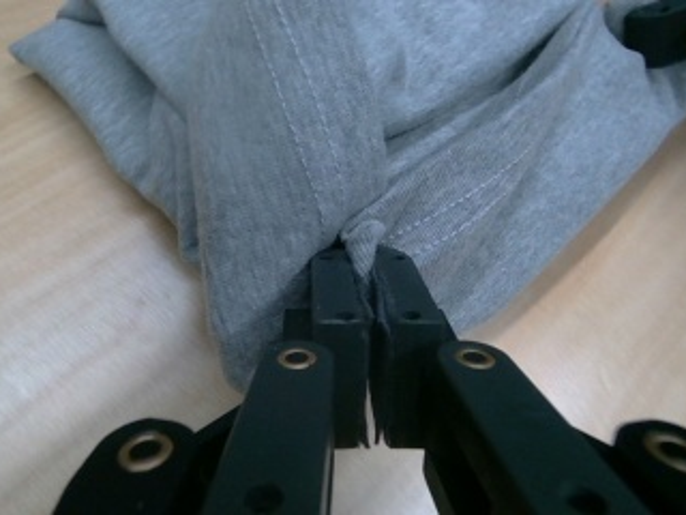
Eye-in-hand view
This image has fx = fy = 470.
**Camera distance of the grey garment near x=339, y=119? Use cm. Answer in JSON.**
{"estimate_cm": 9.6}

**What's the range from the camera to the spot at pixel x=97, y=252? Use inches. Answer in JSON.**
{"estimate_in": 5.1}

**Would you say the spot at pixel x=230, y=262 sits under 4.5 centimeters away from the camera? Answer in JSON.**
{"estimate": false}

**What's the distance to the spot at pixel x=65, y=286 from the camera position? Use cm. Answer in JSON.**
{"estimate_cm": 12.3}

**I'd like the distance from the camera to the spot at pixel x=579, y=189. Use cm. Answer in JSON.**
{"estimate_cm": 14.9}

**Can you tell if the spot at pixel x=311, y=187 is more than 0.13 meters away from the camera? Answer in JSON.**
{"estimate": false}

